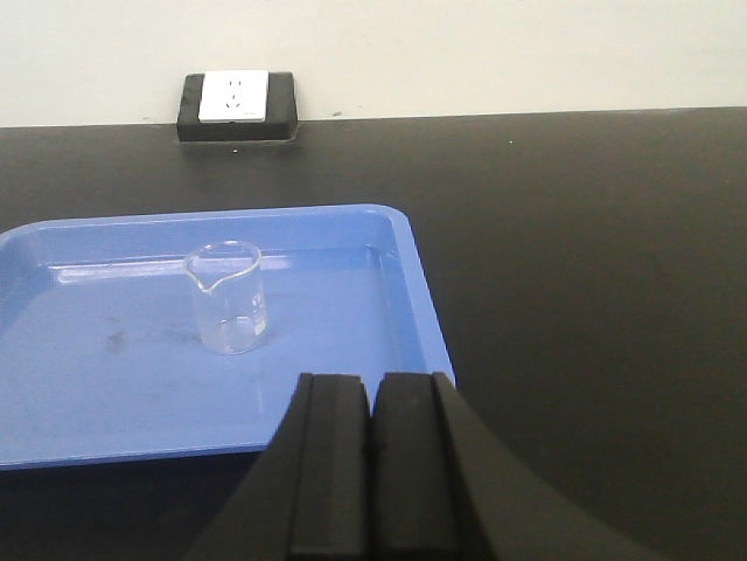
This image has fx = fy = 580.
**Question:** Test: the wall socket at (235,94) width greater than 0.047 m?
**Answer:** yes

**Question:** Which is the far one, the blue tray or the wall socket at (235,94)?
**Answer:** The wall socket, I'd say.

